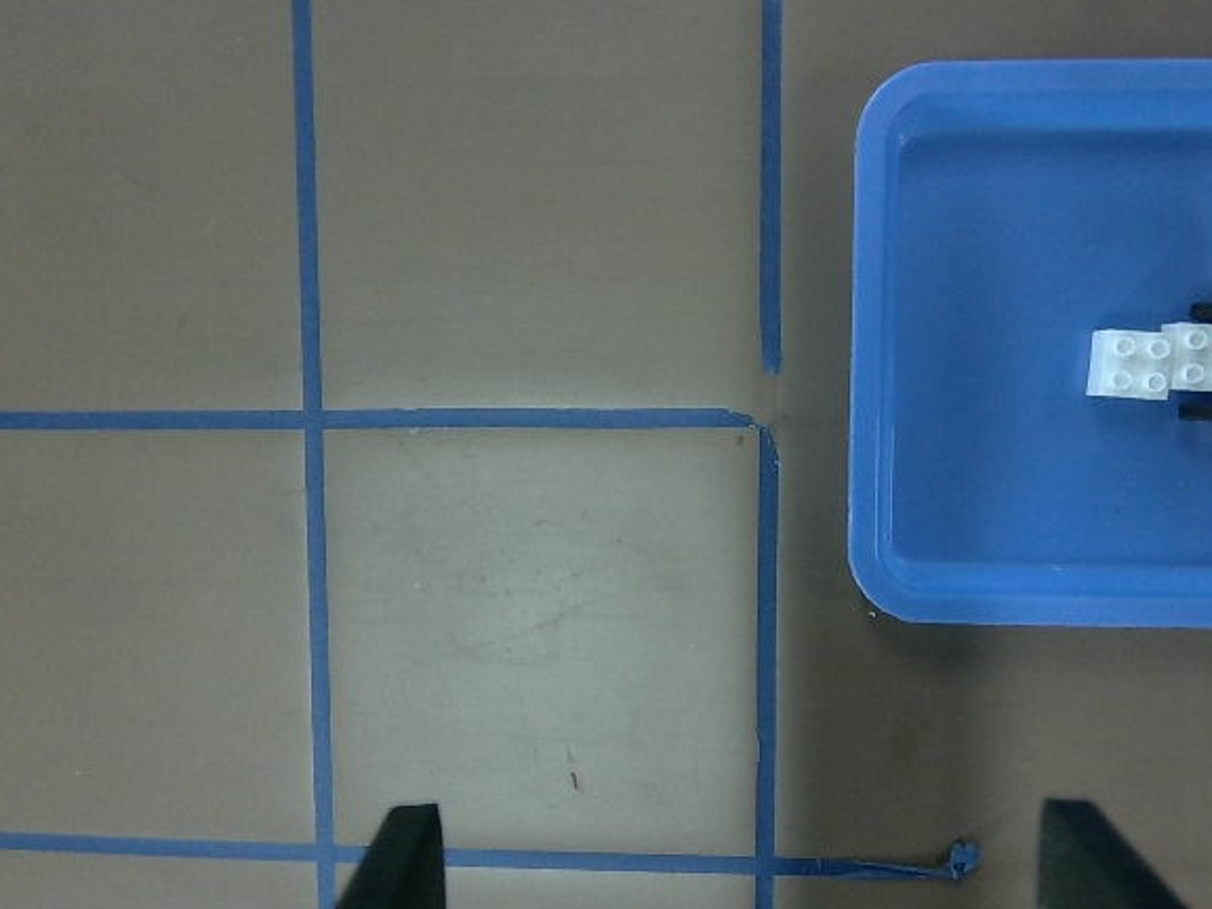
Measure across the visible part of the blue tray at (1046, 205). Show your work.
Actual size ≈ 26.6 cm
Opposite edges: (1094, 62), (1094, 623)
Size in pixels = 623 - 62 = 561 px
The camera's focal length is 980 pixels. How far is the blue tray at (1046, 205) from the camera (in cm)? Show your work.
Distance = focal length × actual size / size in pixels = 980 × 26.6 / 561 = 46.5 cm
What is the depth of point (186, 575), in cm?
53.2
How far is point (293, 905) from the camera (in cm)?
54.4
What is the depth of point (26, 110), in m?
0.517
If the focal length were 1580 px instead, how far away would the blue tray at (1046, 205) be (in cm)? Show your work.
Distance = focal length × actual size / size in pixels = 1580 × 26.6 / 561 = 74.9 cm
